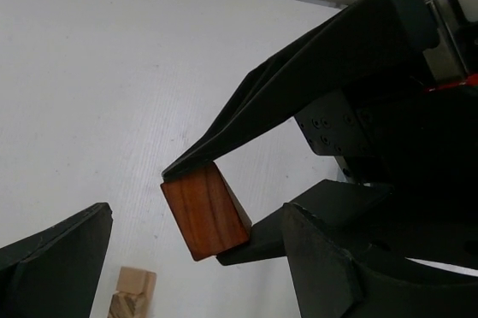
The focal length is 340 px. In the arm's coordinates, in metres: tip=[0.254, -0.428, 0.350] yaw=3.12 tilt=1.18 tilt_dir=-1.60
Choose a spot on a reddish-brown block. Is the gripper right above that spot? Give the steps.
Reddish-brown block: pixel (215, 224)
Going straight down, the gripper lands at: (194, 214)
Error right in the image ≈ 0.009 m
Error up in the image ≈ -0.004 m
Image right, in the arm's axes = (cos(yaw), sin(yaw)) = (cos(3.12), sin(3.12)) = (-1.000, 0.022)
Image up, in the arm's axes = (-sin(yaw), cos(yaw)) = (-0.022, -1.000)
Move = error right × image right + error up × image up = 0.009 × (-1.000, 0.022) + (-0.004) × (-0.022, -1.000) = (-0.009, 0.004) m
Goal = tip + move = (0.254, -0.428) + (-0.009, 0.004) = (0.245, -0.424) m
Length of the move = √((-0.009)² + 0.004²) = 0.010 m
Lined up (within 0.02 m)? 0.010 < 0.02, so yes
